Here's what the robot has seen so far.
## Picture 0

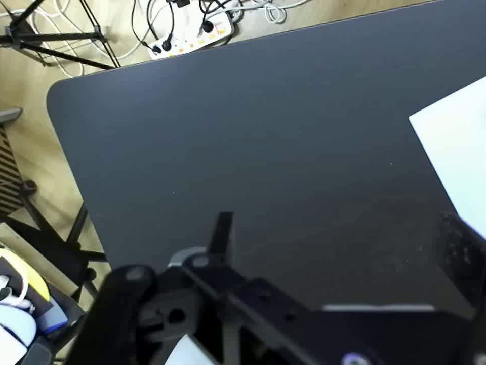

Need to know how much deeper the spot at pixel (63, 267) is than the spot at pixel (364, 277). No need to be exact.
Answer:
About 751 millimeters further away.
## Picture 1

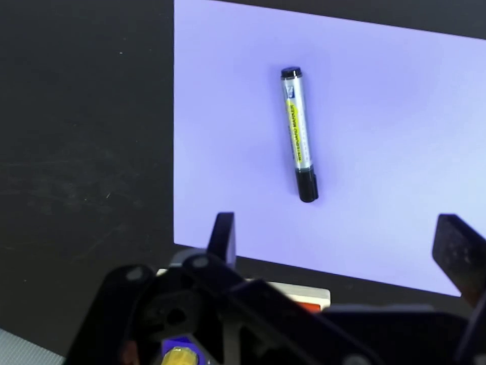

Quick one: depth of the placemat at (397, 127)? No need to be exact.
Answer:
326 millimeters, roughly.
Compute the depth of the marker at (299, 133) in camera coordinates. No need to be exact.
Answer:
It's 329 millimeters away.
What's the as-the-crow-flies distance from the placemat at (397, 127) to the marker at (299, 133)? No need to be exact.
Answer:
Just about 89 millimeters.
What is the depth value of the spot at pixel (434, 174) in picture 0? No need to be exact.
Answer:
541 millimeters.
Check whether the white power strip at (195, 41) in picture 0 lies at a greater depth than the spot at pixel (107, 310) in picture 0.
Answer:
Yes.
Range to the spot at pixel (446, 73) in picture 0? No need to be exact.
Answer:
It's about 485 millimeters away.
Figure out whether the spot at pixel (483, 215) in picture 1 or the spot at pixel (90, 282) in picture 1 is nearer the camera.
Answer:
That's the spot at pixel (483, 215) in picture 1.
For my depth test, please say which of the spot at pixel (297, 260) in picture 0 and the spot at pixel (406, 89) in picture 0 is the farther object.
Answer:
The spot at pixel (297, 260) in picture 0, it's more distant.
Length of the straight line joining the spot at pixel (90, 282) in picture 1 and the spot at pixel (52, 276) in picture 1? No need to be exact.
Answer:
Looks like 54 millimeters.
